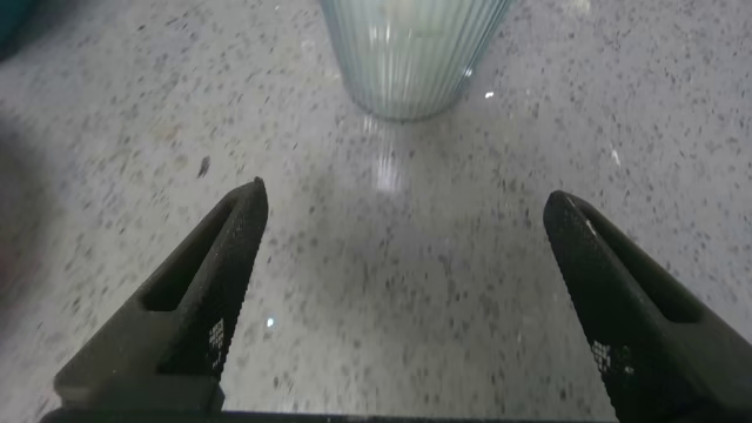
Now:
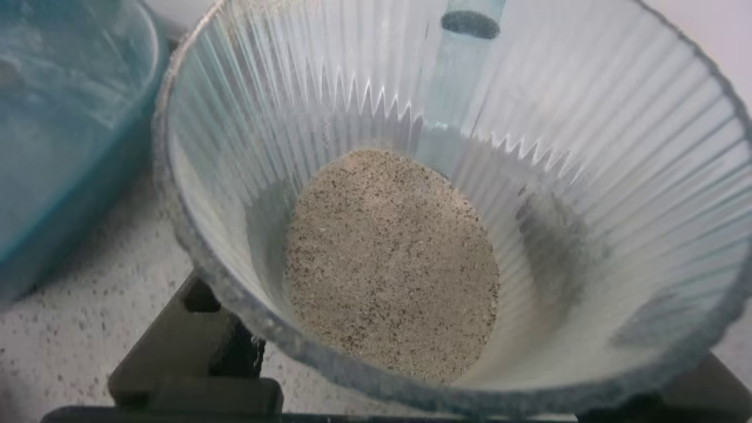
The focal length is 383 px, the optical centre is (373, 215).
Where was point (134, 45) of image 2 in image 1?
out of view
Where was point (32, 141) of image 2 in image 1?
out of view
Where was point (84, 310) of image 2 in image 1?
[64, 62]
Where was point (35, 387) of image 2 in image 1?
[37, 127]
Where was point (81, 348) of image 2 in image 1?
[69, 92]
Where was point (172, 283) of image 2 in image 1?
[141, 28]
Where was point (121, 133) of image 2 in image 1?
out of view
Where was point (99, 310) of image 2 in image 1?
[77, 60]
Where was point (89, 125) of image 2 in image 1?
out of view
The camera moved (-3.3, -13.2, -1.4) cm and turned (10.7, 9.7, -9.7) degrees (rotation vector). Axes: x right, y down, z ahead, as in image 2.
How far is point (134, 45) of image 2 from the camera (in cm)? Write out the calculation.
Match in image 1: out of view, so can't triangulate
Depth by eye ≈ 19.4 cm
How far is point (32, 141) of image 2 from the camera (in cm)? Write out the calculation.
Match in image 1: out of view, so can't triangulate
Depth by eye ≈ 23.6 cm
